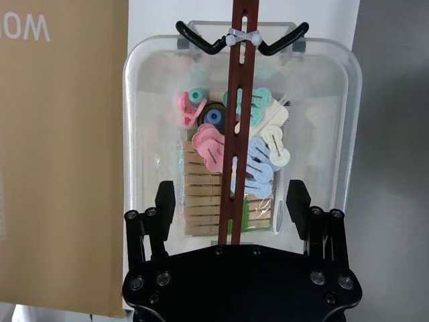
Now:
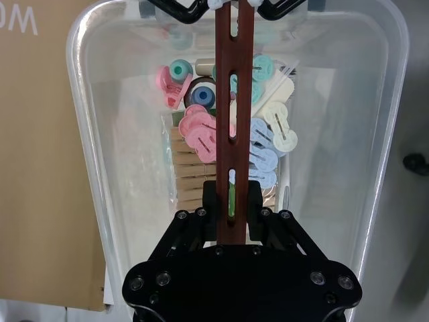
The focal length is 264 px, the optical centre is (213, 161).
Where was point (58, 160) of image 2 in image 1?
[74, 163]
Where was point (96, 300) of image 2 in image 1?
[116, 305]
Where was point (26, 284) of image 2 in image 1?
[49, 290]
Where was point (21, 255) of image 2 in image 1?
[43, 260]
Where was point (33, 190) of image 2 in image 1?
[51, 194]
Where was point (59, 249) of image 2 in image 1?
[78, 253]
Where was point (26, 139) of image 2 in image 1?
[43, 144]
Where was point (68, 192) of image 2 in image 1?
[84, 195]
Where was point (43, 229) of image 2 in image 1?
[63, 233]
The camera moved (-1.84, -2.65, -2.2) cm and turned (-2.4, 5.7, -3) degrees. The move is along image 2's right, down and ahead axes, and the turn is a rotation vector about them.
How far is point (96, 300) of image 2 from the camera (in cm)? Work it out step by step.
Match in image 1: (116, 305)
Lens distortion: small
Corrected for the turn = (116, 305) rotated by (2.4, -5.7, 3) degrees = (80, 291)
Parallax in x = 80 - 96 = -16 px
Pixels from centre = 80 - 213 = -133 px
Depth = (focal length * move right - pixels from centre * move ahead) / parallax = (264 * (-1.84) - (-133) * (-2.2)) / (-16) = (-485.76 - 292.6) / (-16) = -778.36 / (-16) = 48.6 cm
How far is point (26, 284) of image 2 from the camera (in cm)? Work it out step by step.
Match in image 1: (49, 290)
Lens distortion: small
Corrected for the turn = (49, 290) rotated by (2.4, -5.7, 3) degrees = (7, 275)
Parallax in x = 7 - 26 = -19 px
Pixels from centre = 7 - 213 = -206 px
Depth = (focal length * move right - pixels from centre * move ahead) / parallax = (264 * (-1.84) - (-206) * (-2.2)) / (-19) = (-485.76 - 453.2) / (-19) = -938.96 / (-19) = 49.4 cm
